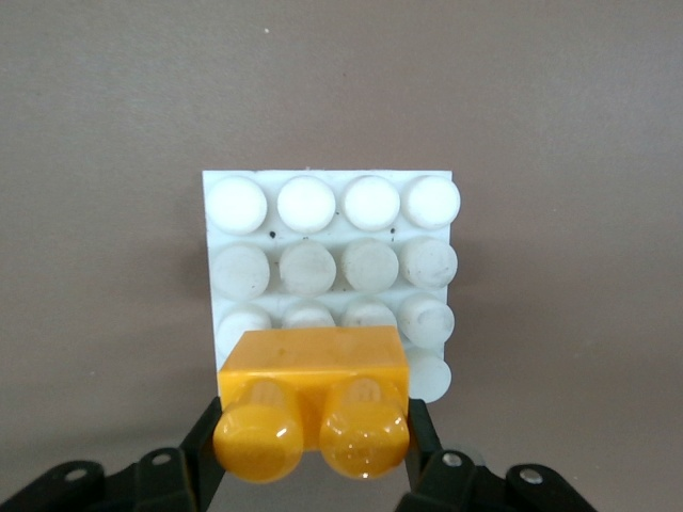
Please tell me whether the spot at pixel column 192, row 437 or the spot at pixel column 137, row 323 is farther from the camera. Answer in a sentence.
It's the spot at pixel column 137, row 323.

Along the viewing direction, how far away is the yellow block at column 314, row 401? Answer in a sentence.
The camera is 136 millimeters from the yellow block at column 314, row 401.

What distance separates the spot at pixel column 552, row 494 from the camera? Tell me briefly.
Looks like 96 millimeters.

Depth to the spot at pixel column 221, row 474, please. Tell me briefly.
Approximately 142 millimeters.

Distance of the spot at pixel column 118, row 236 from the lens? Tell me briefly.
Estimated at 199 millimeters.

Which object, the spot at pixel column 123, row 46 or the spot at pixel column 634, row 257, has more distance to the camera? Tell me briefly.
The spot at pixel column 634, row 257, by depth.

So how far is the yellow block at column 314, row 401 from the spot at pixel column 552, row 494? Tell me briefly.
About 71 millimeters apart.

